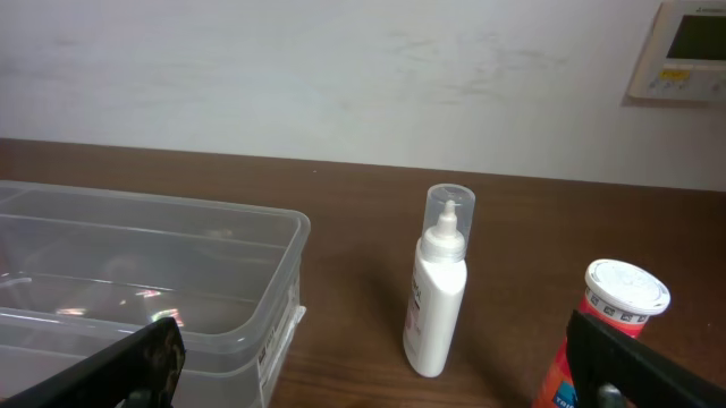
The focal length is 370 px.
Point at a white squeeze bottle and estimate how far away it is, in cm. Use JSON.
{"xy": [439, 266], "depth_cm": 23.7}
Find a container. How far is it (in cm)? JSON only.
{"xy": [119, 260], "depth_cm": 32.8}
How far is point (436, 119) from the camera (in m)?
0.588
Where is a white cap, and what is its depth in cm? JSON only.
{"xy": [626, 287], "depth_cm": 17.1}
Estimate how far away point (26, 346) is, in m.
0.201
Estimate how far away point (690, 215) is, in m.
0.524
